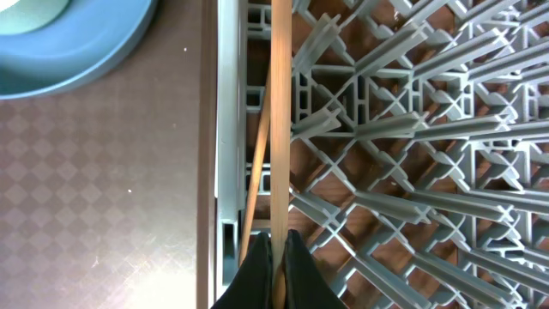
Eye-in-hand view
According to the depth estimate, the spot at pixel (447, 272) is 22 cm from the camera.
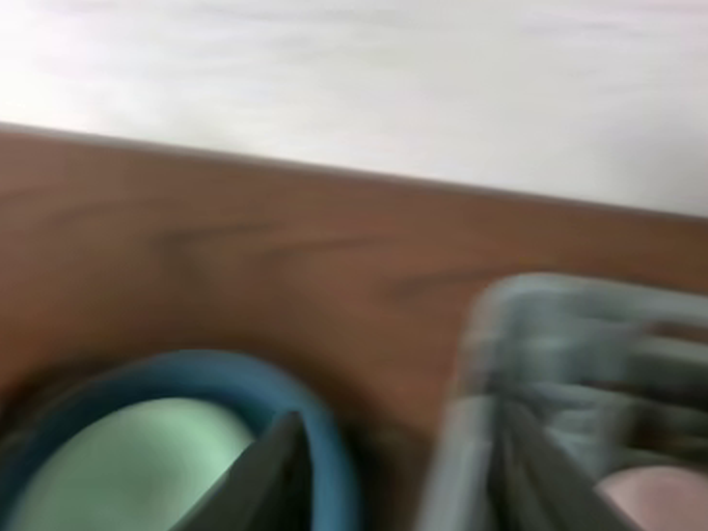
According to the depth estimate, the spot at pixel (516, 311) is 30 cm from the camera.
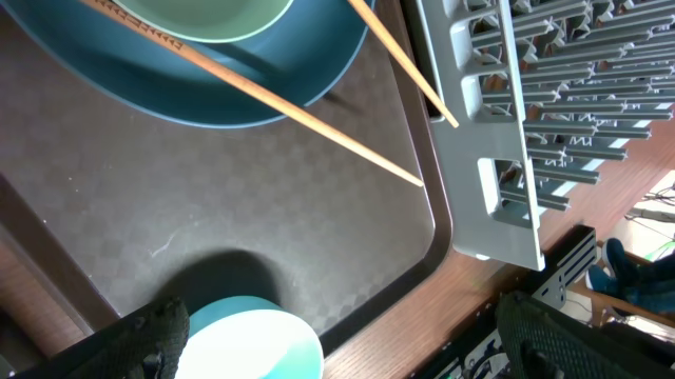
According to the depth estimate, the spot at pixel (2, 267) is 20 cm from the camera.
